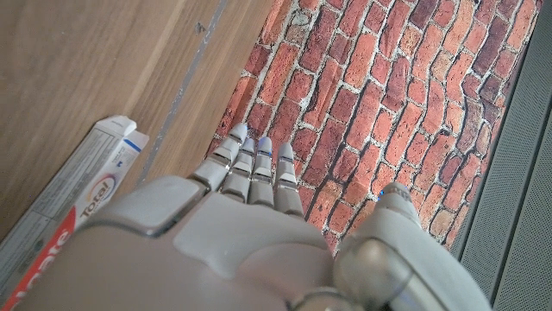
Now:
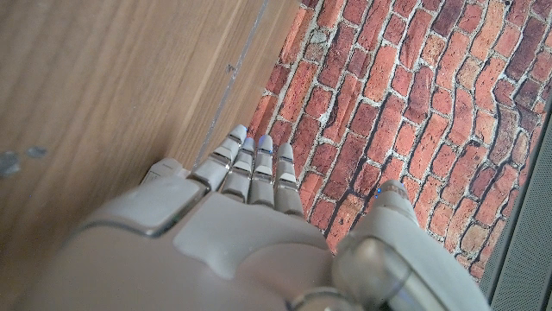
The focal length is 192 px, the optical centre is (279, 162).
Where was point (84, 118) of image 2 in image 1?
out of view
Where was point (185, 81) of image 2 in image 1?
[139, 23]
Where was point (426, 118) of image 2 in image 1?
[402, 107]
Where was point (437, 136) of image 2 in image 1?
[412, 125]
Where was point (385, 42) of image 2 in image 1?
[365, 30]
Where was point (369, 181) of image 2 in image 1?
[348, 167]
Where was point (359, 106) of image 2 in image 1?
[339, 92]
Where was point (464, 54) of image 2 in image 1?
[437, 48]
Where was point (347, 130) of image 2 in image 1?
[327, 115]
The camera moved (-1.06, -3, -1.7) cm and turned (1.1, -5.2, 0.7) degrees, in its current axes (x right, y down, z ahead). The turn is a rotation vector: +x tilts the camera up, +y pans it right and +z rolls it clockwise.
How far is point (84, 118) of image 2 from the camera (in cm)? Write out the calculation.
Match in image 1: out of view, so can't triangulate
Depth by eye ≈ 11.6 cm
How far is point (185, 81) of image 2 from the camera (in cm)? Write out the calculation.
Match in image 1: (139, 23)
Lens distortion: small, but non-square pixels can throw off triangulation
Depth by eye ≈ 19.5 cm
